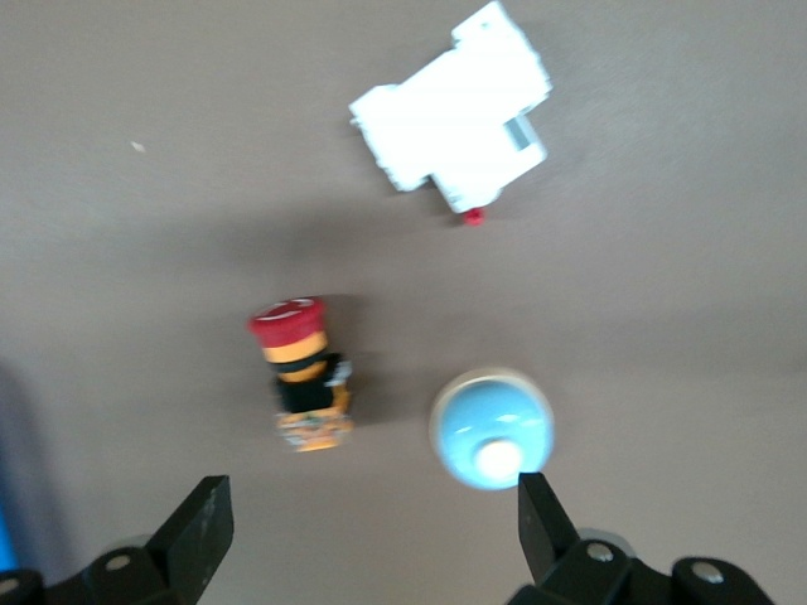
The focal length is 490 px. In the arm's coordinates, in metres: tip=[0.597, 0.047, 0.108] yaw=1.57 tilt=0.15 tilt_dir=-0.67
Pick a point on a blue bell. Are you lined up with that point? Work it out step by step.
Blue bell: pixel (491, 426)
Where the gripper would land: (403, 364)
Gap right in the image: about 0.047 m
Gap up in the image: about -0.020 m
Image right, in the arm's axes = (cos(yaw), sin(yaw)) = (cos(1.57), sin(1.57)) = (0.001, 1.000)
Image up, in the arm's axes = (-sin(yaw), cos(yaw)) = (-1.000, 0.001)
Move = gap right * image right + gap up * image up = 0.047 * (0.001, 1.000) + (-0.020) * (-1.000, 0.001) = (0.020, 0.047) m
Target = tip + move = (0.597, 0.047) + (0.020, 0.047) = (0.617, 0.094) m
Distance to move = sqrt(0.020^2 + 0.047^2) = 0.051 m
Lined up (within 0.02 m)? 0.051 >= 0.02, so no
